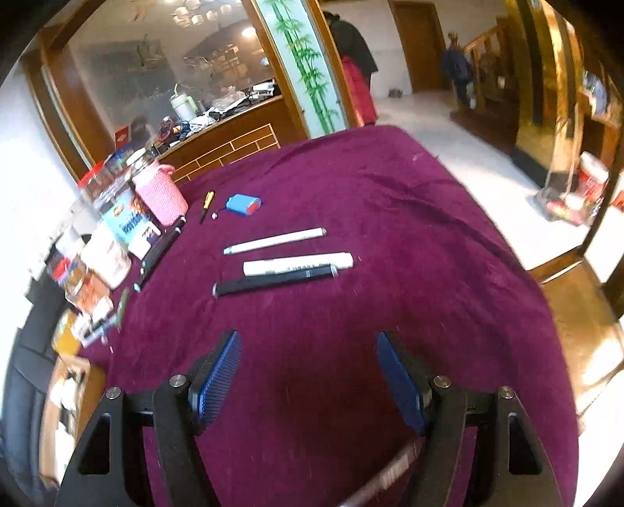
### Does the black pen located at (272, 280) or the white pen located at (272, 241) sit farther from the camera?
I think the white pen.

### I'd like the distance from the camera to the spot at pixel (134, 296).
Somewhere near 34.0 cm.

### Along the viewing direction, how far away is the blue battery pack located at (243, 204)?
37.4 cm.

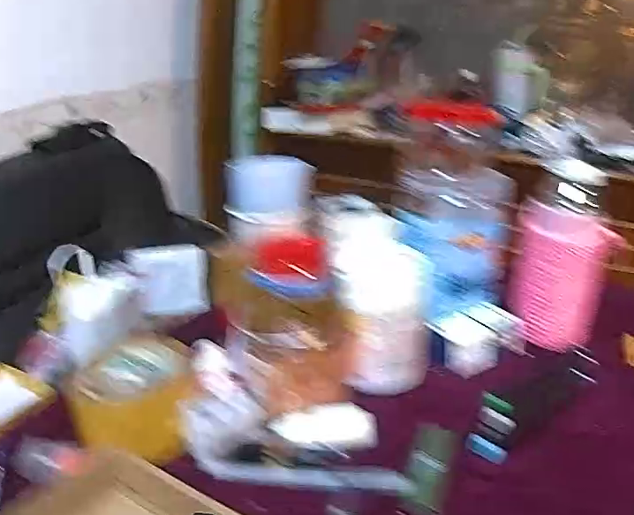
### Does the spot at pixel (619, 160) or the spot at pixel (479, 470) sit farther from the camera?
I think the spot at pixel (619, 160).

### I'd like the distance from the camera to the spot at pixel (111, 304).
Somewhere near 92.5 cm.

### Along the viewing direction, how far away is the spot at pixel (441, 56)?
137.7 cm.

